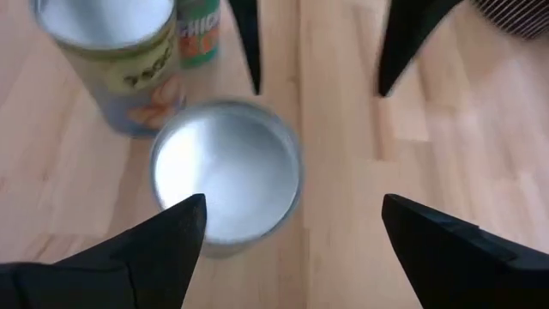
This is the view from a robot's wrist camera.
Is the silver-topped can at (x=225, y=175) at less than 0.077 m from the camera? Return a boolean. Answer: False
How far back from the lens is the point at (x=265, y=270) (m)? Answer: Approx. 0.201 m
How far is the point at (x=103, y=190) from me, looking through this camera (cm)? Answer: Approx. 19.8 cm
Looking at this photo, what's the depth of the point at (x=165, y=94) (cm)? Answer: Approx. 18.7 cm
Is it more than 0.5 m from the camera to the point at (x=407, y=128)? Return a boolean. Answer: False
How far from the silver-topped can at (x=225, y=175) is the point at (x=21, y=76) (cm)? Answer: Approx. 20.9 cm
